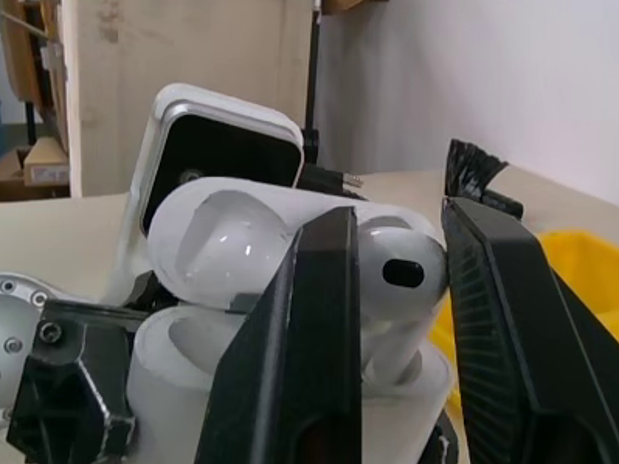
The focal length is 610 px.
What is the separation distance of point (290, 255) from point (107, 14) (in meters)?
1.00

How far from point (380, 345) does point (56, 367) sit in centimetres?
7.2

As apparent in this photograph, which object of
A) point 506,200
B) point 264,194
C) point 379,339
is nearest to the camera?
point 379,339

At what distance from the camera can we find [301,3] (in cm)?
109.1

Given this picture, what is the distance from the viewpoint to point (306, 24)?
110.9cm

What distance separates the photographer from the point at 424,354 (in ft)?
0.37

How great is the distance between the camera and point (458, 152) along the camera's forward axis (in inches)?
28.89

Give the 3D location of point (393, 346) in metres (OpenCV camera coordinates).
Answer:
(0.013, 0.018, 0.099)

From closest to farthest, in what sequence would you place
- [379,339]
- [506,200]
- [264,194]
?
[379,339], [264,194], [506,200]

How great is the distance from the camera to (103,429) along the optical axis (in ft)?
0.38

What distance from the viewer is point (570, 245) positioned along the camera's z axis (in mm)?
459

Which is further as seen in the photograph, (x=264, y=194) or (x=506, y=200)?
(x=506, y=200)

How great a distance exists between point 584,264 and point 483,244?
42.6cm

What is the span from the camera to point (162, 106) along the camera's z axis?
0.601 feet

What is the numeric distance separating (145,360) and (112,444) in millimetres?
17

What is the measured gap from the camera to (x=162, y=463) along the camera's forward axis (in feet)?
0.37

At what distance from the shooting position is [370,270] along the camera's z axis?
0.303 ft

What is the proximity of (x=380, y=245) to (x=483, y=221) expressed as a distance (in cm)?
1.6

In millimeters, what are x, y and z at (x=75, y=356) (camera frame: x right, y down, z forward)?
(-47, 25, 130)

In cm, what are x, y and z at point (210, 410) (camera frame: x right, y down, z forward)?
(-1.0, 1.8, 6.5)

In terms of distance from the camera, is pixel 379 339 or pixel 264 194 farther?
pixel 264 194
